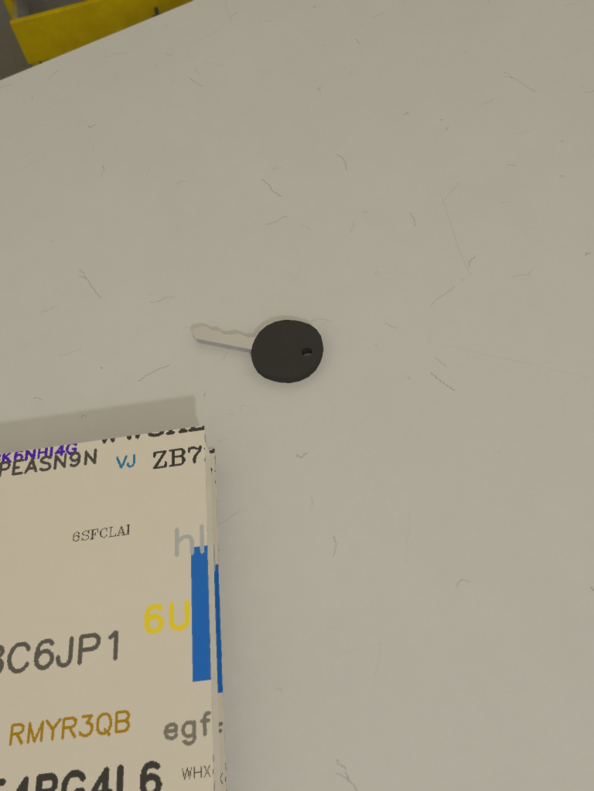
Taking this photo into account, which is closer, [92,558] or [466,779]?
[466,779]

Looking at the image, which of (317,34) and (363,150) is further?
(317,34)

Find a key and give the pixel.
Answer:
(274, 348)

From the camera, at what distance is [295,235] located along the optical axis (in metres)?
0.328

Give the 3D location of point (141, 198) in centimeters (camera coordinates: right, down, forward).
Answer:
(-7.1, -9.0, 35.2)

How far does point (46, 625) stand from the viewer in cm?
22.9

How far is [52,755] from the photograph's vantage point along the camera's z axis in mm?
209

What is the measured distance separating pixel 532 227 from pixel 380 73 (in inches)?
4.95

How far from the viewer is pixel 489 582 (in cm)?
23.7

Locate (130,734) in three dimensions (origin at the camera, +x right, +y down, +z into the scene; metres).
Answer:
(-0.045, 0.093, 0.209)

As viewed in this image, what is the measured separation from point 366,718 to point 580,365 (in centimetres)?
14.3

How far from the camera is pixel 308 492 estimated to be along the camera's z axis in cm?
26.1

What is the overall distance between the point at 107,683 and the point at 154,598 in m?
0.026

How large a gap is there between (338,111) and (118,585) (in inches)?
9.79

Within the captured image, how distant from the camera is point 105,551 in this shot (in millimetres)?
240

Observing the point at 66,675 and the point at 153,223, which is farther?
the point at 153,223

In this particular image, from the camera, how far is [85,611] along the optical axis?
230 millimetres

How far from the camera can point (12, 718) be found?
21.5 cm
